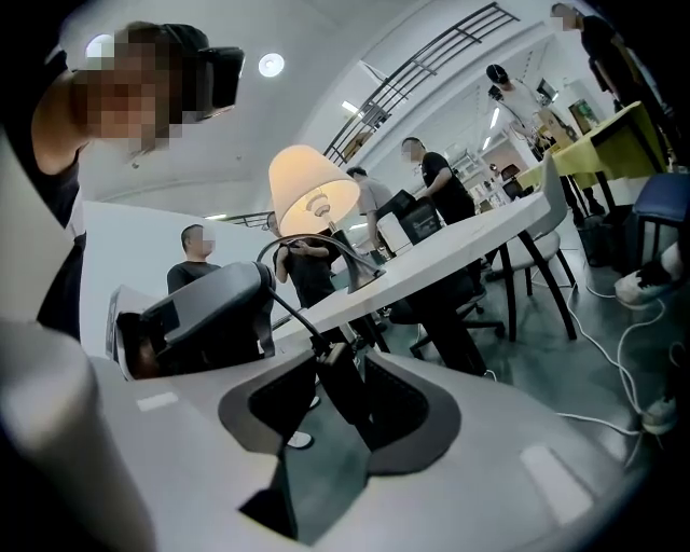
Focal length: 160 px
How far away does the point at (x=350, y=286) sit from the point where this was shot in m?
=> 0.348m.
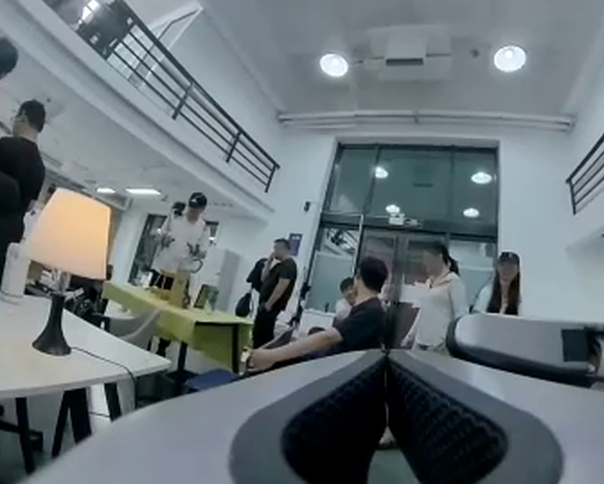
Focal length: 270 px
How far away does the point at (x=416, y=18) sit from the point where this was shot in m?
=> 3.416m.
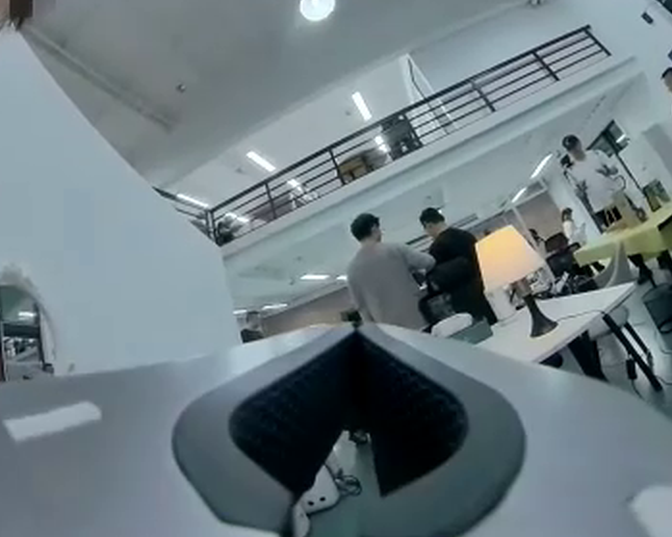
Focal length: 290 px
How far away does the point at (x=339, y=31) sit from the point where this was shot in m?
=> 4.140m.
